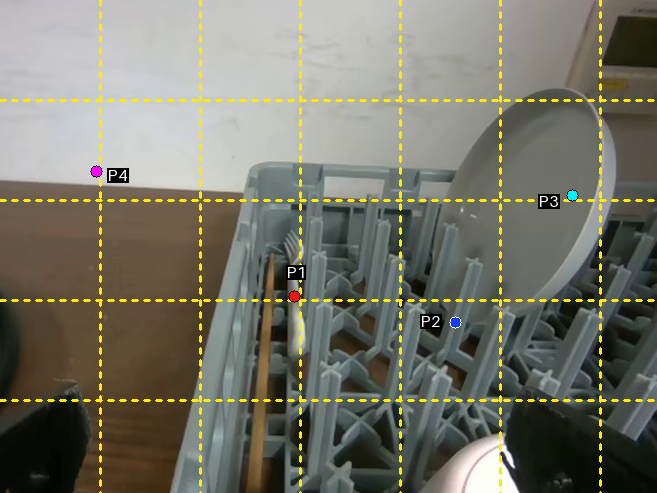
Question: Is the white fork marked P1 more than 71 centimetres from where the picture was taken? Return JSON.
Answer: {"estimate": false}

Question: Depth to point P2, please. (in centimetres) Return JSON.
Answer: {"estimate_cm": 33.7}

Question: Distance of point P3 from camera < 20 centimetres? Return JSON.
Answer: {"estimate": false}

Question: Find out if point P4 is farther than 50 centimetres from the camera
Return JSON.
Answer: {"estimate": true}

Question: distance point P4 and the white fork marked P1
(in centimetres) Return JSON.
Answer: {"estimate_cm": 39.5}

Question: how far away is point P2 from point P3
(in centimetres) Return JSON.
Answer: {"estimate_cm": 11.8}

